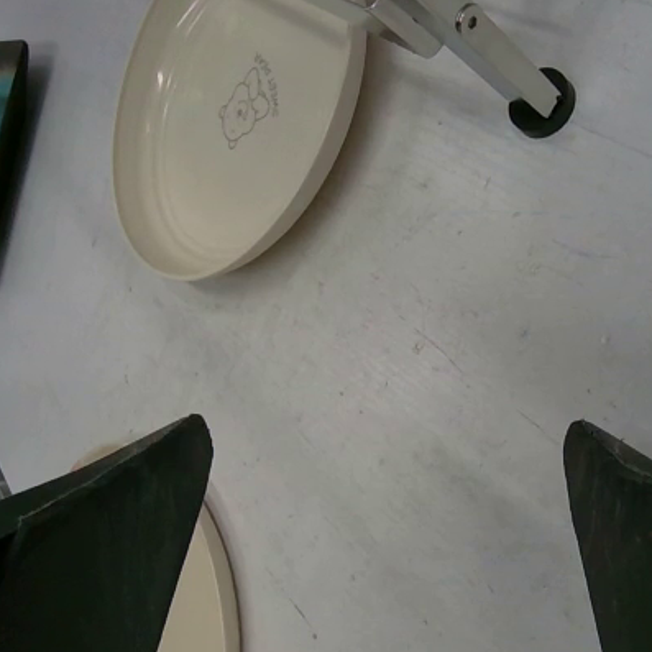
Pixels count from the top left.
how far left or right do the fingers have to go to be in line with the plate at (x=242, y=79)
[A] right: 0.087 m
[B] left: 0.087 m
[B]
Determine the axial distance between the fingertips and the plate at (x=242, y=79).
[A] 0.400 m
[B] 0.102 m
[C] 0.161 m
[D] 0.254 m
[D]
